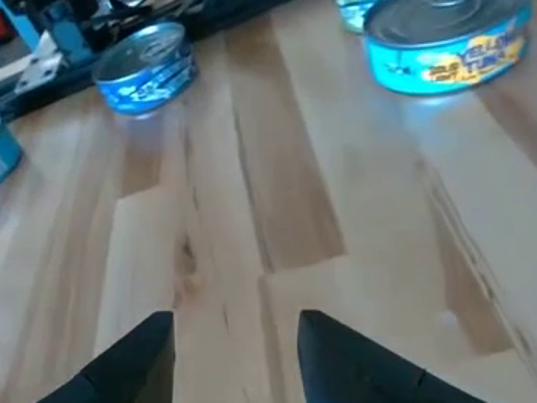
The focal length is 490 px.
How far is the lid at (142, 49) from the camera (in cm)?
41.1
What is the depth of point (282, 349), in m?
0.20
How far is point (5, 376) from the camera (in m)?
0.26
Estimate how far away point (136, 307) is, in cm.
25.5
